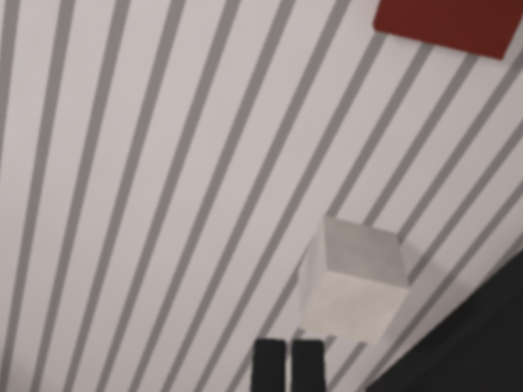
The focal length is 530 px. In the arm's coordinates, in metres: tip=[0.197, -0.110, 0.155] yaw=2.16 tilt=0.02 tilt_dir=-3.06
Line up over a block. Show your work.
Block: at (352, 281)
Where the gripper would land: (291, 94)
Error right in the image ≈ 0.031 m
Error up in the image ≈ -0.077 m
Image right, in the arm's axes = (cos(yaw), sin(yaw)) = (cos(2.16), sin(2.16)) = (-0.556, 0.831)
Image up, in the arm's axes = (-sin(yaw), cos(yaw)) = (-0.831, -0.556)
Move = error right × image right + error up × image up = 0.031 × (-0.556, 0.831) + (-0.077) × (-0.831, -0.556) = (0.047, 0.069) m
New position = tip + move = (0.197, -0.110) + (0.047, 0.069) = (0.244, -0.041) m
Distance to move = √(0.047² + 0.069²) = 0.083 m
Already lined up (within 0.02 m)? 0.083 ≥ 0.02, so no
